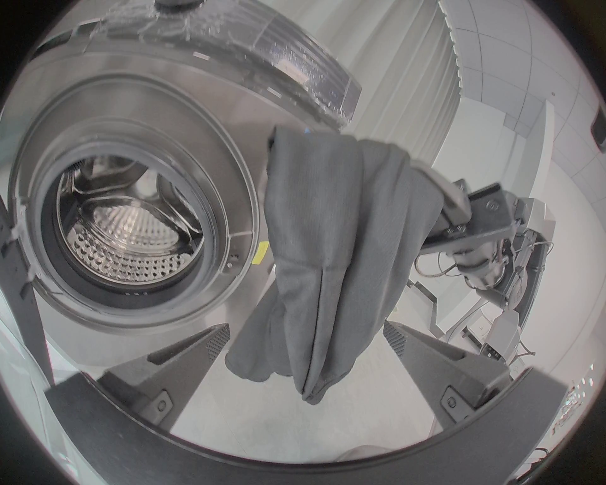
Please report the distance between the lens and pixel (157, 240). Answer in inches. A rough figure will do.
17 inches.
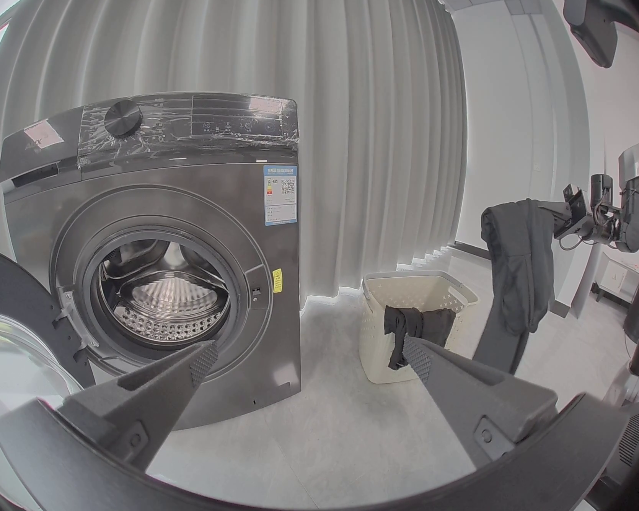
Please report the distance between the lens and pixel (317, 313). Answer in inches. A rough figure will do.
42 inches.
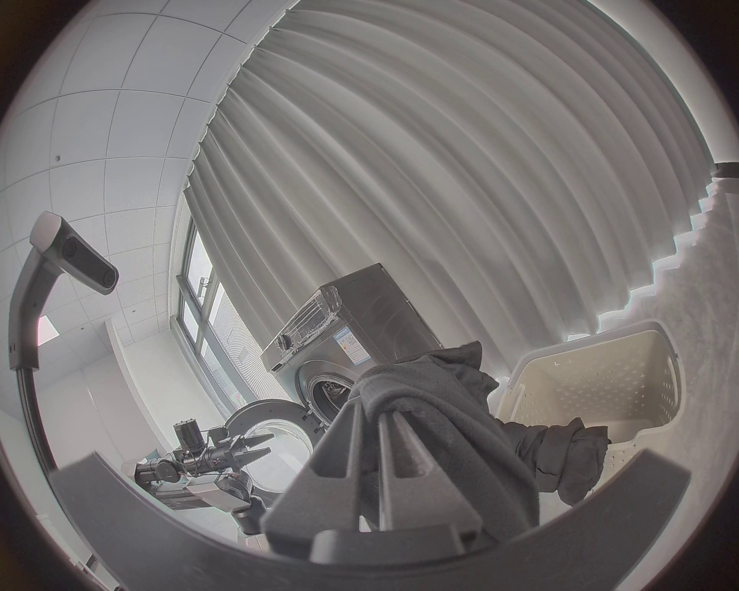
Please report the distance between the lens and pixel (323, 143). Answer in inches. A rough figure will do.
34 inches.
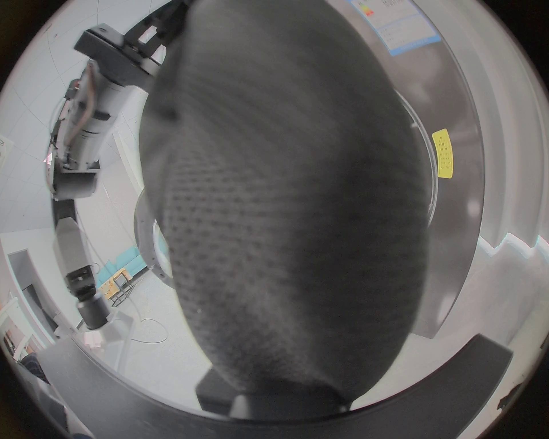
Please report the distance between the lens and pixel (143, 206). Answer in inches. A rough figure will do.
14 inches.
